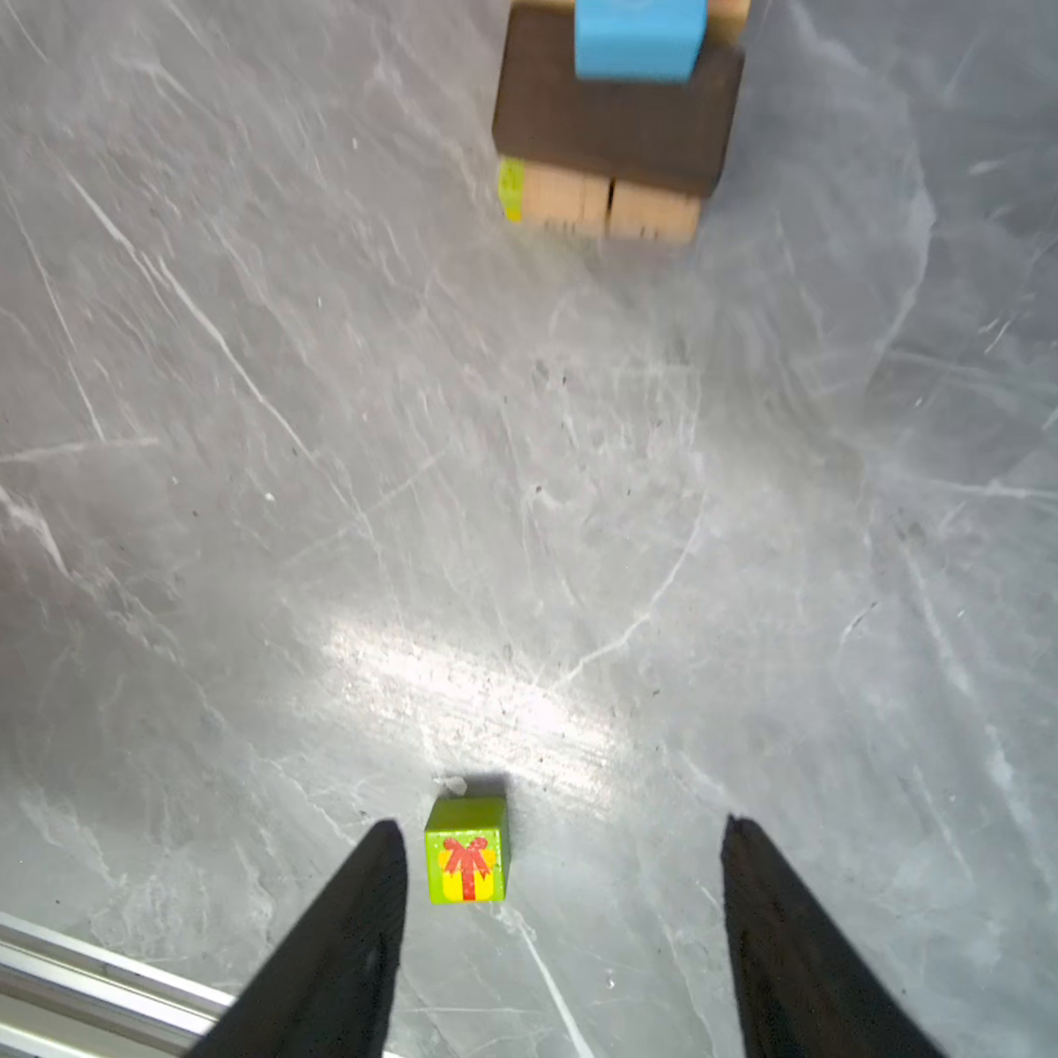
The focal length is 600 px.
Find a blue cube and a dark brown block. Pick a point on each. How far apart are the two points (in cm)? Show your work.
Blue cube: at (638, 38), depth ≈ 13.2 cm
Dark brown block: at (626, 130), depth ≈ 15.0 cm
Difference across the image ≈ 0.9 cm
Depth difference = 15.0 - 13.2 = 1.8 cm
Straight-line distance = sqrt(difference across the image^2 + depth difference^2) = sqrt(0.9^2 + 1.8^2) = 2.0 cm
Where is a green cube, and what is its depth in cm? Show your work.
Position in the image: (468, 821)
Opposite edges: (426, 850), (505, 850)
Apparent span = 505 - 426 = 79 px
Real span ≈ 3.0 cm
Distance from the camera = focal length * real span / apparent span = 600 * 3.0 / 79 = 22.8 cm
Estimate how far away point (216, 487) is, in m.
0.23
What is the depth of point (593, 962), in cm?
24.9
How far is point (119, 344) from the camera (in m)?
0.22
